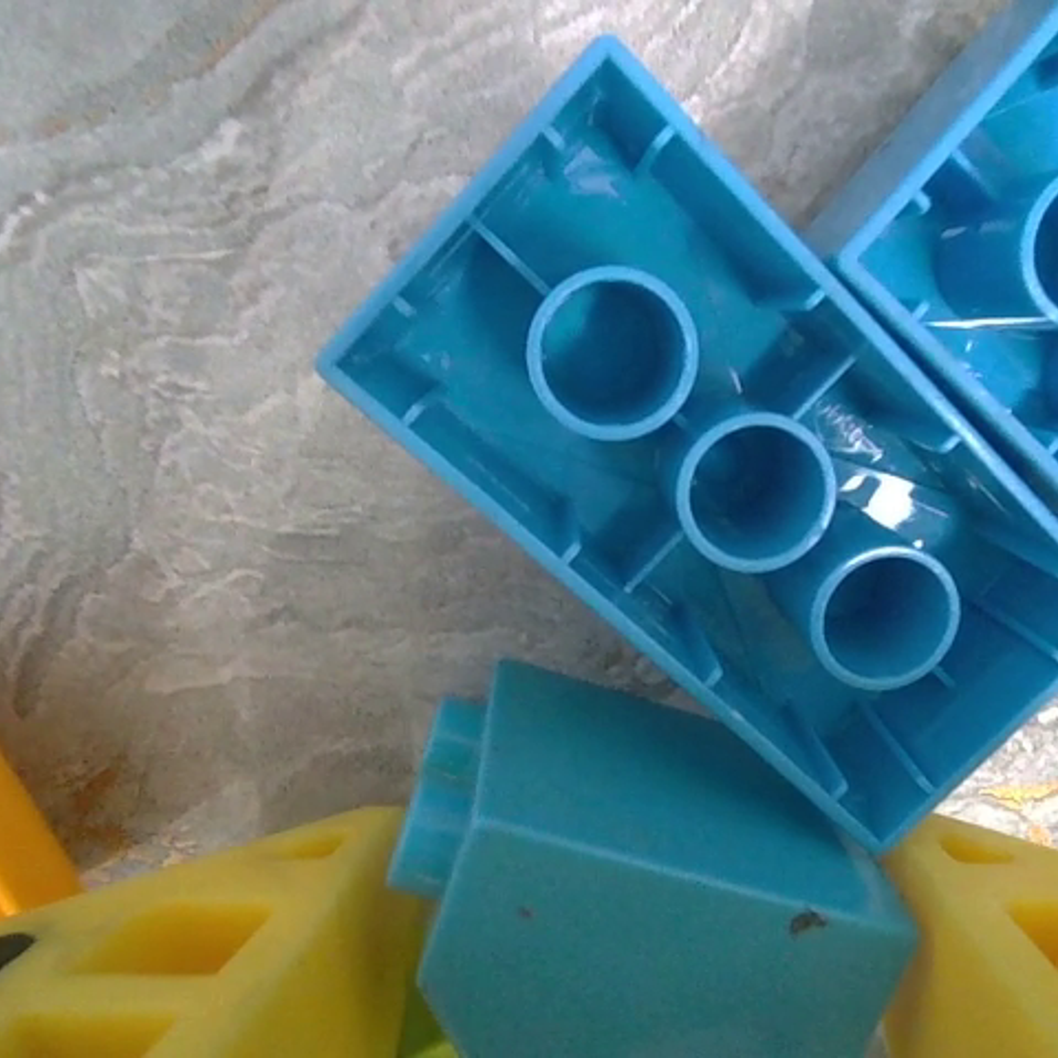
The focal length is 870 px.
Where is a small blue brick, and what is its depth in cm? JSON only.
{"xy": [655, 865], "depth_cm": 6.4}
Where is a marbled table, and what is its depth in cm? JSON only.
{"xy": [155, 441], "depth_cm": 8.6}
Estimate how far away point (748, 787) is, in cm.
8.1
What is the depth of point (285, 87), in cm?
7.9
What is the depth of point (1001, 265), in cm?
6.9
